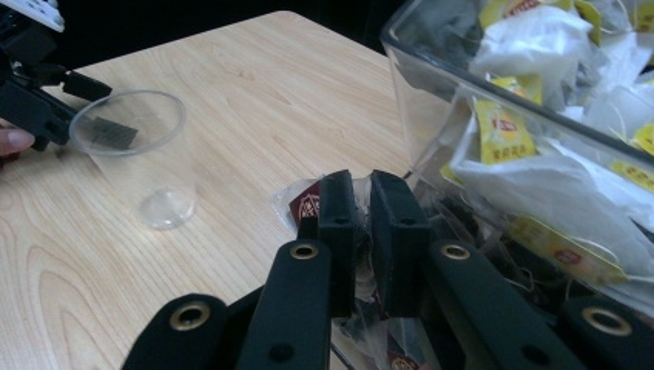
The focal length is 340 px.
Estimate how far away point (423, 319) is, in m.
0.077
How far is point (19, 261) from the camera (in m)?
0.247
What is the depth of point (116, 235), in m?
0.267
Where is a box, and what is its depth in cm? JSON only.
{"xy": [571, 208], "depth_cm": 9.3}
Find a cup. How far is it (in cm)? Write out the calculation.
Position in the image: (125, 128)
Endpoints: (105, 98), (195, 200)
Span in the image = sqrt((195 - 105)**2 + (200 - 98)**2) = 136 px
Actual span ~ 9.7 cm
Distance = focal length * actual span / span in the image = 340 * 9.7 / 136 = 24.2 cm
